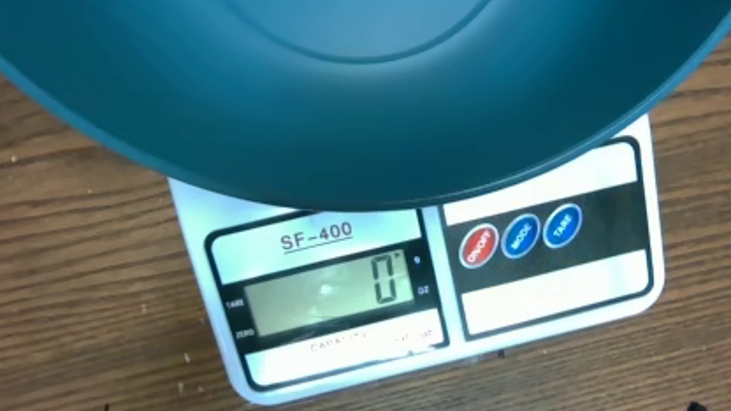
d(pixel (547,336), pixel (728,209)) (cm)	8.6
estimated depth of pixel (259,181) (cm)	10.8
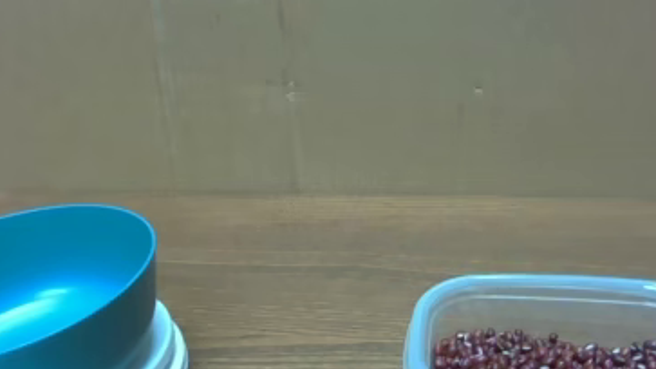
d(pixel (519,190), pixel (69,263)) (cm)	43.3
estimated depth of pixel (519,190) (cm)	60.9
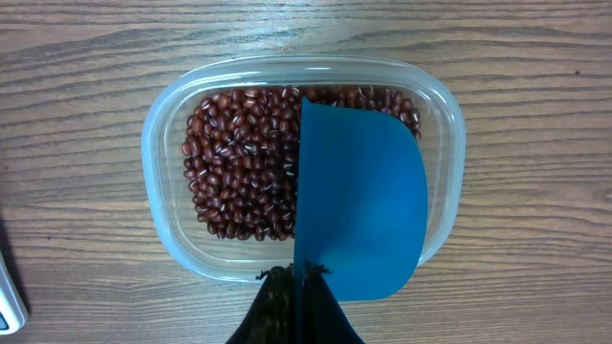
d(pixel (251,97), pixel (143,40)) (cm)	9.0
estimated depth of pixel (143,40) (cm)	19.9
